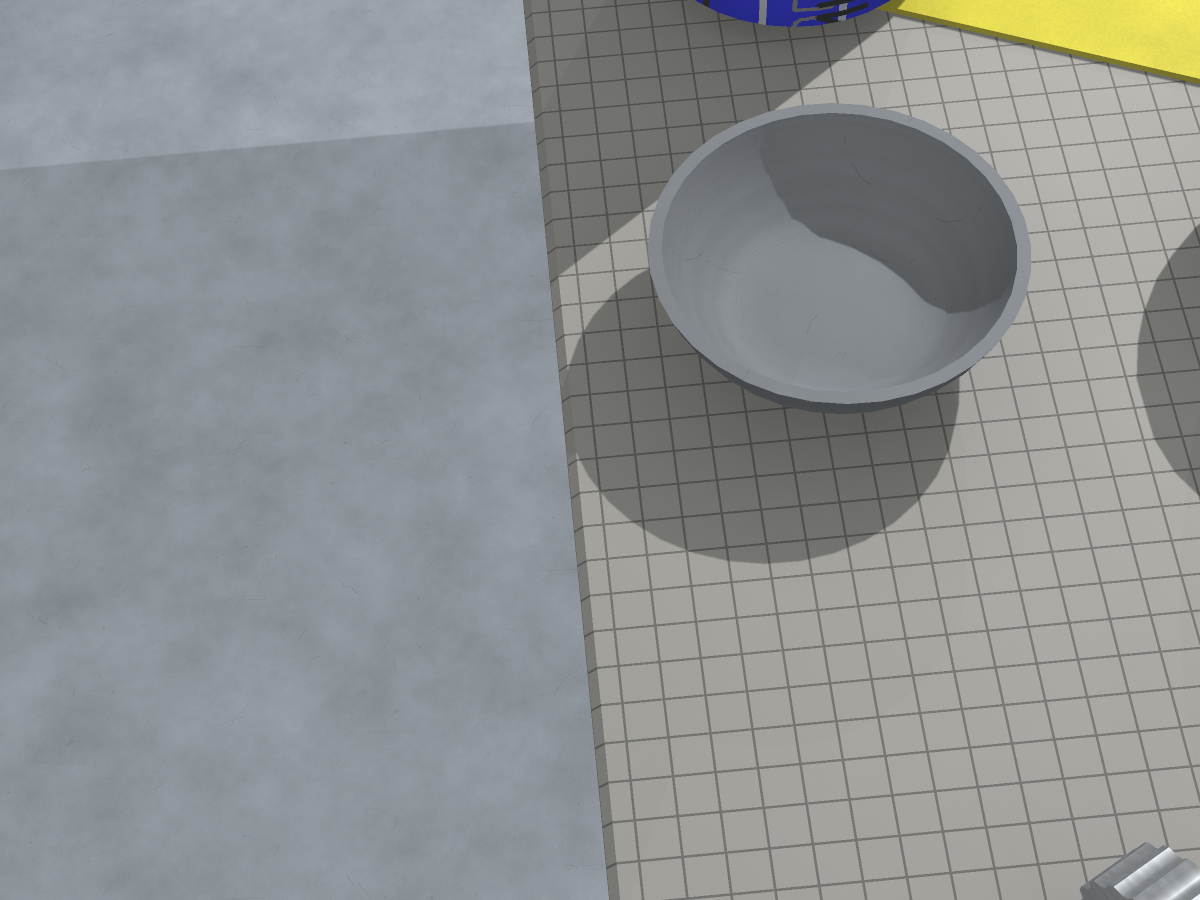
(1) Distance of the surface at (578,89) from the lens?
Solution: About 507 millimetres
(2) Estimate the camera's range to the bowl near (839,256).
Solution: About 470 millimetres
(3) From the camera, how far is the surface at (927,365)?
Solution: About 448 millimetres
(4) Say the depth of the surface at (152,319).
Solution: About 1496 millimetres
